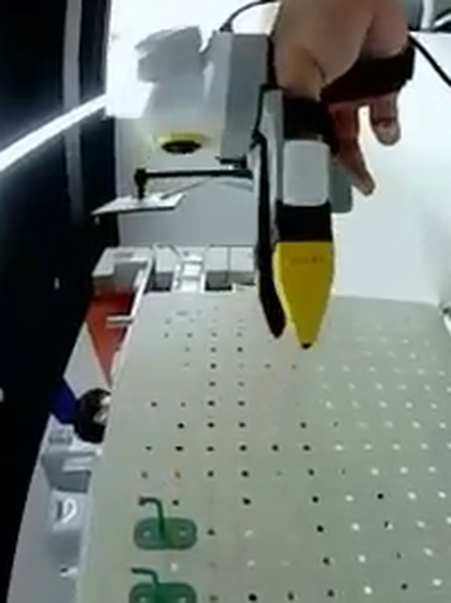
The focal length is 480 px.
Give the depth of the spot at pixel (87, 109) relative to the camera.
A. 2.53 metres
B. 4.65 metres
B
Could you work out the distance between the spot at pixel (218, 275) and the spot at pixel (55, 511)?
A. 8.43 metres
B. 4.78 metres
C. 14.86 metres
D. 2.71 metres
D
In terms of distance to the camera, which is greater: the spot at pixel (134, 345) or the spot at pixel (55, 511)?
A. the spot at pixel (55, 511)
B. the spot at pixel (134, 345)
A
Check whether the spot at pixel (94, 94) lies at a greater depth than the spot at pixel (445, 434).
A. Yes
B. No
A
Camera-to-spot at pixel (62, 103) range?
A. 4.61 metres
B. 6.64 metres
A
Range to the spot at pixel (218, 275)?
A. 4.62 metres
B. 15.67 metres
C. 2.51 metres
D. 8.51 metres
A
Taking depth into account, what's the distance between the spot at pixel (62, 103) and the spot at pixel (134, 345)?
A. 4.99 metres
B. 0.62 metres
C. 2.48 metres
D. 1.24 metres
A
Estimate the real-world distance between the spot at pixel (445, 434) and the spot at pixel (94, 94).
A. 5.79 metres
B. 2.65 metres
A
